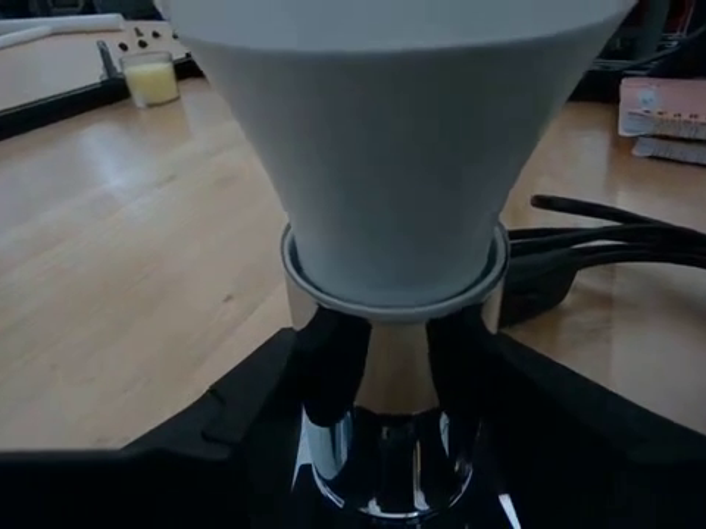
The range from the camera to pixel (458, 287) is 3.1 inches.
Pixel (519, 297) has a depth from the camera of 6.8 inches.
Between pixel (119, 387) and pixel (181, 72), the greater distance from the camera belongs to pixel (181, 72).
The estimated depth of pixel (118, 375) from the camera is 6.5 inches.
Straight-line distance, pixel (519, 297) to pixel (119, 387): 5.6 inches.
